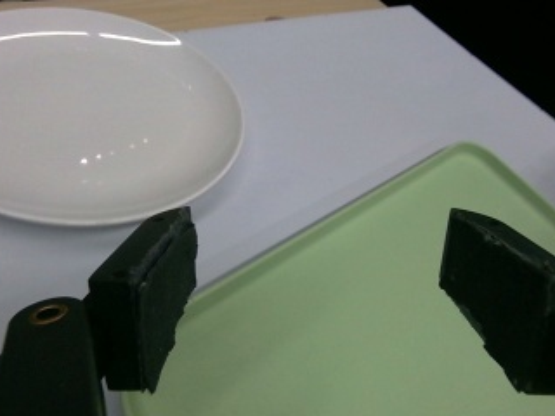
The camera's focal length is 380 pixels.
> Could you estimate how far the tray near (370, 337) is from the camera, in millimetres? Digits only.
228
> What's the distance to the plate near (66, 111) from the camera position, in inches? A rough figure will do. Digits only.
10
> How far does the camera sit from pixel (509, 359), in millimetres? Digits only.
76
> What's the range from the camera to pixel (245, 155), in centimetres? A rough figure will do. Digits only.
29
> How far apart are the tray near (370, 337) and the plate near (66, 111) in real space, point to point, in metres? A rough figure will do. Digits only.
0.25
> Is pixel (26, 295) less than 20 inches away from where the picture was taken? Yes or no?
Yes.
